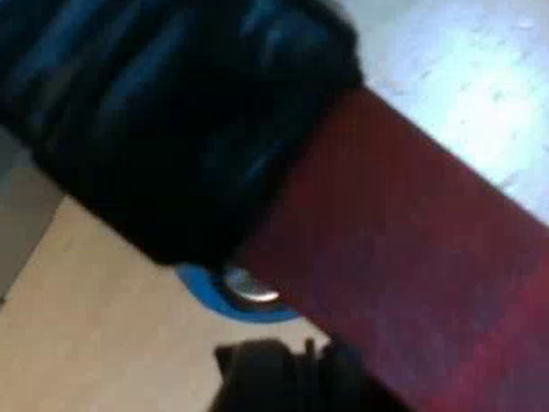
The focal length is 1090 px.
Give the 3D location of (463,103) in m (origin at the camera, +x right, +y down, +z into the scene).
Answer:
(0.050, -0.027, 0.285)

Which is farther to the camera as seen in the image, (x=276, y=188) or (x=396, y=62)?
(x=396, y=62)

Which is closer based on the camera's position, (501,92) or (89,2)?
(89,2)

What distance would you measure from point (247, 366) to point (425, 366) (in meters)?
0.020

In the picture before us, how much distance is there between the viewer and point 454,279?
0.092 m

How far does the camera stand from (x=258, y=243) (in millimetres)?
90

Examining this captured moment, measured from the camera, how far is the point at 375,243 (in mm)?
91

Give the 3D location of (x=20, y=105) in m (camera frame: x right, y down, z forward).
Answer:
(-0.020, -0.008, 0.086)

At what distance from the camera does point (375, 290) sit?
3.60 inches

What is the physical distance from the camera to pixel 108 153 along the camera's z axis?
0.087m

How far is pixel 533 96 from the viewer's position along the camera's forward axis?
0.286m

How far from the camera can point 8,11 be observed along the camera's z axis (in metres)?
0.085

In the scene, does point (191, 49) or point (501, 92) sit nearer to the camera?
point (191, 49)

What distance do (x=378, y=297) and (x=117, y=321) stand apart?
0.205 metres

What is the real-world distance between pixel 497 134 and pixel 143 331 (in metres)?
0.107

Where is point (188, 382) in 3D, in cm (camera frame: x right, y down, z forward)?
(-2.3, 4.7, 29.1)

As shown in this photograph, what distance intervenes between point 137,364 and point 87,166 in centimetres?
20.9

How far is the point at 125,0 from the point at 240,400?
0.037 metres

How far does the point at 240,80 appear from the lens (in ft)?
0.283

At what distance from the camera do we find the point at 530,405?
0.305 feet

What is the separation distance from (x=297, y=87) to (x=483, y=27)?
0.679 ft
